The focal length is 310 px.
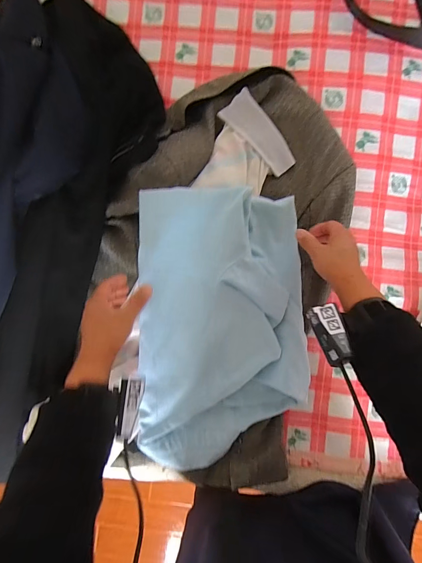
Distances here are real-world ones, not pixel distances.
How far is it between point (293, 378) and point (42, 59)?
2.031ft

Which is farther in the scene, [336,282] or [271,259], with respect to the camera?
[271,259]

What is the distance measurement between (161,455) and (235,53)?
2.246 ft

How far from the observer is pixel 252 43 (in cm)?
55.4

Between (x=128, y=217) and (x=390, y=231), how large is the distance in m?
0.453

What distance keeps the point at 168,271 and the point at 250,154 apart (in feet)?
0.761

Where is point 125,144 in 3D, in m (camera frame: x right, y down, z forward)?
(-0.134, -0.216, 0.494)

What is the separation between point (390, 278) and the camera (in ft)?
1.782

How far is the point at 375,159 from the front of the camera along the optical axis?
0.545 meters

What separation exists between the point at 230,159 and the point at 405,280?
0.363m

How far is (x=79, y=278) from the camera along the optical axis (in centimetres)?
51.3

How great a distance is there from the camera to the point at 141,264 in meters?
0.473

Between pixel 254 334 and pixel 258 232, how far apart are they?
0.523 feet

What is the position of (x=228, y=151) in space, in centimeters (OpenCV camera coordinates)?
(2.9, -21.1, 50.9)

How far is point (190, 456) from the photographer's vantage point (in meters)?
0.495

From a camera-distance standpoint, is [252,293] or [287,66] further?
[287,66]

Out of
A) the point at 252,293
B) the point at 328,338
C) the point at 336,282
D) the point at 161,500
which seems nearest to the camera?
the point at 328,338

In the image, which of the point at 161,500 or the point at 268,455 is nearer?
the point at 268,455

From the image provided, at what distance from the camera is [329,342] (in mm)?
357

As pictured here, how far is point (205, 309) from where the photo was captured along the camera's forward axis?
0.469 m

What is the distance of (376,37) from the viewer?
544 millimetres

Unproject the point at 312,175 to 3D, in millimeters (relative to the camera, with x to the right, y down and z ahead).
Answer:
(165, -173, 512)

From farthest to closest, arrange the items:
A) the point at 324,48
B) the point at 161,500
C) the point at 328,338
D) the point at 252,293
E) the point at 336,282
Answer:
the point at 161,500 > the point at 324,48 > the point at 252,293 > the point at 336,282 > the point at 328,338
